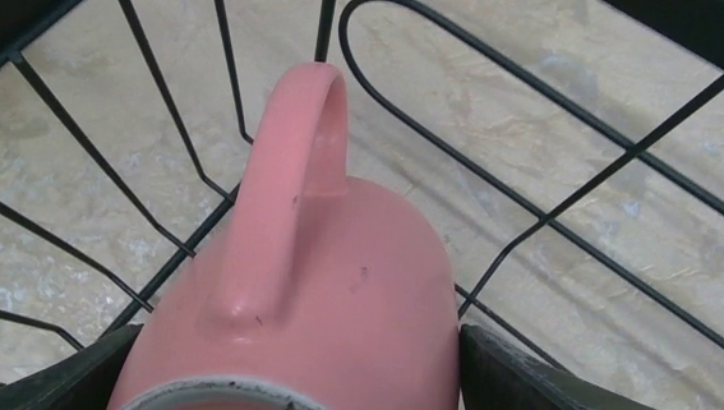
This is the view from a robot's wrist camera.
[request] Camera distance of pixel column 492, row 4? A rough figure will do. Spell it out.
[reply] thirty centimetres
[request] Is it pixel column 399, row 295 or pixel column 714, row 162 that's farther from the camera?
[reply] pixel column 714, row 162
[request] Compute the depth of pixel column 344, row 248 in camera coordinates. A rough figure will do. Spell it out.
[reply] twelve centimetres
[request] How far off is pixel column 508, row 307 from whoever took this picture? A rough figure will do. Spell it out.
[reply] twenty-four centimetres
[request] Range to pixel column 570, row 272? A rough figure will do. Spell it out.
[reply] twenty-five centimetres
